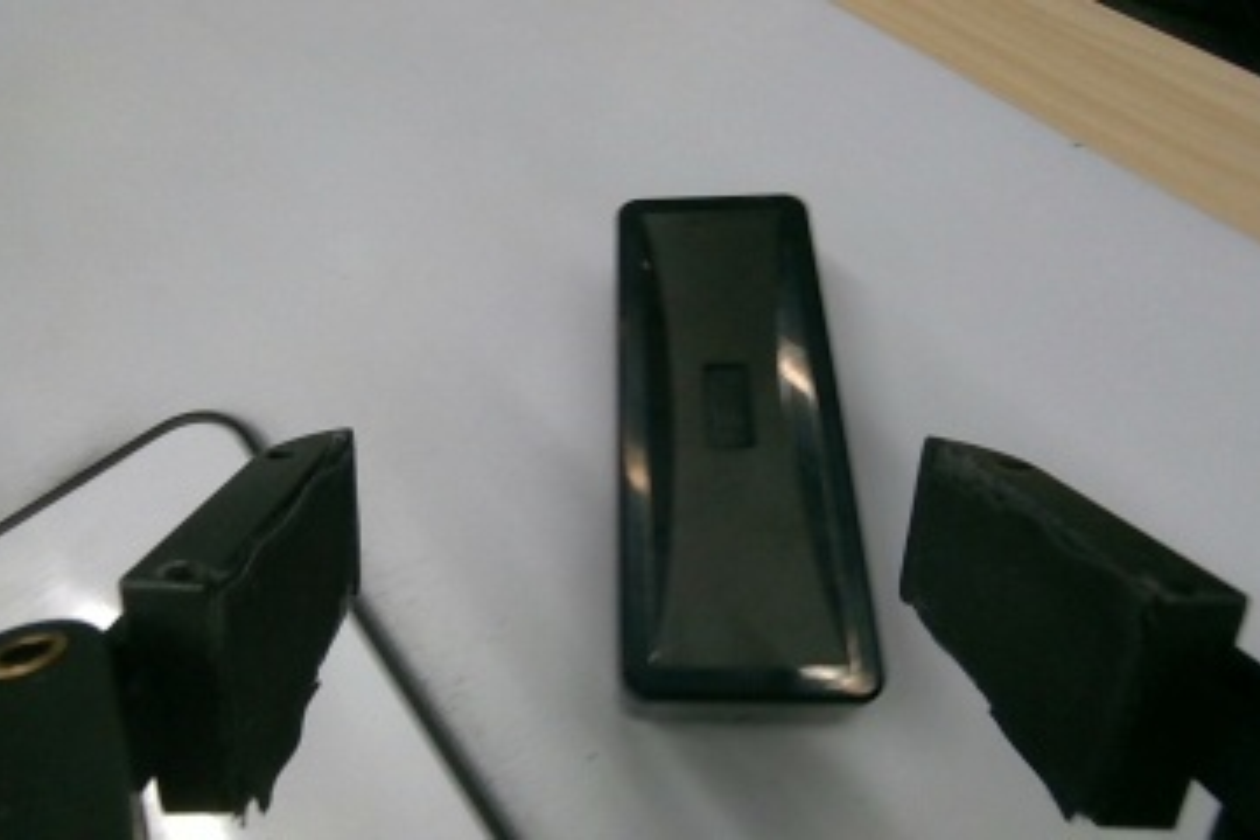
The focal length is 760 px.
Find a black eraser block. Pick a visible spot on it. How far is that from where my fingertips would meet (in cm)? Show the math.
Where the fingertips would meet: pixel (615, 464), depth ≈ 11.2 cm
Black eraser block: pixel (750, 624), depth ≈ 14.6 cm
Forward = object depth − fingertip depth = 14.6 − 11.2 = 3.4 cm
Right of the fingertips ≈ 2.9 cm
Down from the fingertips ≈ 3.3 cm
Total distance = √(forward² + right² + down²) = √(3.4² + 2.9² + 3.3²) = 5.6 cm
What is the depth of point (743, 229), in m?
0.191
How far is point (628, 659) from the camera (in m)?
0.147
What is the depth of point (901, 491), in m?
0.186
